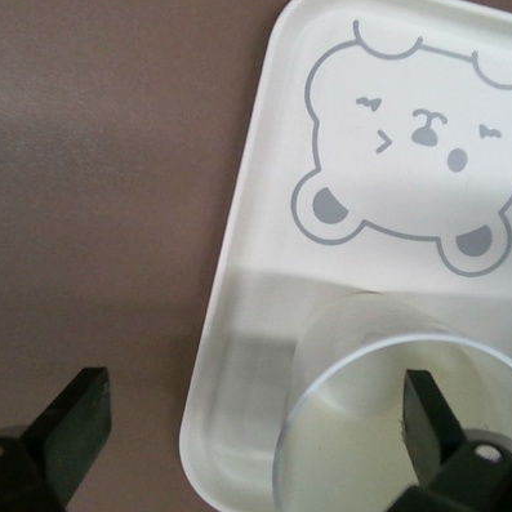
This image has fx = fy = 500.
With the cup at 342,459 as the reference, is the tray at 480,164 to its left or right in the image?
a) left
b) right
b
Moving the tray at 480,164 toward the cup at 342,459: up or down, as seen in the picture?
a) down
b) up
a
